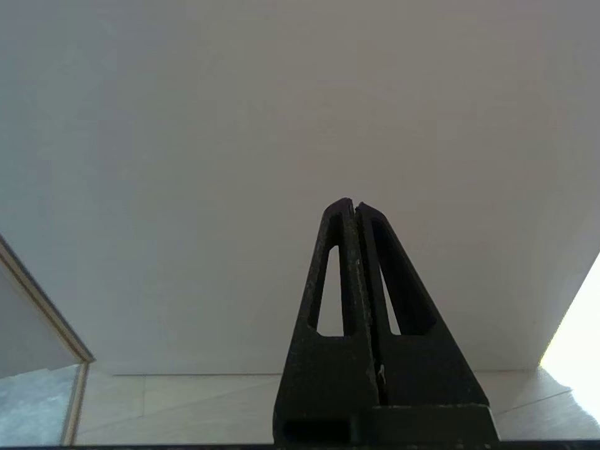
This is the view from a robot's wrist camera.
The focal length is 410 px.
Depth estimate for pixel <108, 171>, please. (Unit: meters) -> about 0.546 m
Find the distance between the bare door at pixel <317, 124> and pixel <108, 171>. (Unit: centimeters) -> about 28.5 cm
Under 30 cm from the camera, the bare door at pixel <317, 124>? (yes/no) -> no
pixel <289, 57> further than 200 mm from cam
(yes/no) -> yes
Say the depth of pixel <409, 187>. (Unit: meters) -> about 0.536 m
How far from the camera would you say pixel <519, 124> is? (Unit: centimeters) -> about 47.0 cm
